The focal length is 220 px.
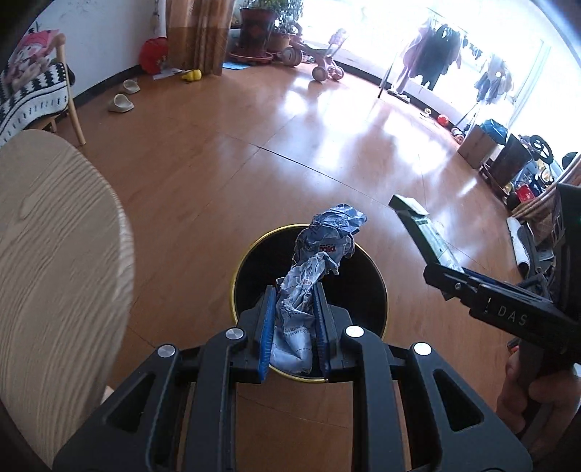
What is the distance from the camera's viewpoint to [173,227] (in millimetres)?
577

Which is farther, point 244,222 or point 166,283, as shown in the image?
point 244,222

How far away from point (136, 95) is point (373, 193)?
5.134 feet

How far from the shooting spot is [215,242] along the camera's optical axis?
1.919 ft

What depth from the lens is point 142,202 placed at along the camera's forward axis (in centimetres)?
59.4

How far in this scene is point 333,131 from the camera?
110.2 centimetres

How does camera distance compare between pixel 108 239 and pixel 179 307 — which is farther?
pixel 179 307

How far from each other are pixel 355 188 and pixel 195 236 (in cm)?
61.9

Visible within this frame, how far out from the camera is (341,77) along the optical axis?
5.899 feet

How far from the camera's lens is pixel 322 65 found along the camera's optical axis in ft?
5.19

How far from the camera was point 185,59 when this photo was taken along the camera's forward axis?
1178mm

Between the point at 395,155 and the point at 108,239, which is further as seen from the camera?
the point at 395,155

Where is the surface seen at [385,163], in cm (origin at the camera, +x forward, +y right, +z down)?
(104.7, 48.7, -37.2)

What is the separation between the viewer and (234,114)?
3.224ft

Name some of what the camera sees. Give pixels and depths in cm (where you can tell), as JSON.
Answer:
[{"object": "crumpled wrapper", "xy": [320, 254], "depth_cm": 13.1}, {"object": "light wooden table", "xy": [55, 254]}, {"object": "pack", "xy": [425, 232], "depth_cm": 16.5}, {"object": "round black bin", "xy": [367, 276], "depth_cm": 36.5}]

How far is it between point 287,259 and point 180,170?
552 millimetres

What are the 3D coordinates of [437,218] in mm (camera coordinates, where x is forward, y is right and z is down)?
(916, 706, -82)

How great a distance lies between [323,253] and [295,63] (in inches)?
94.63
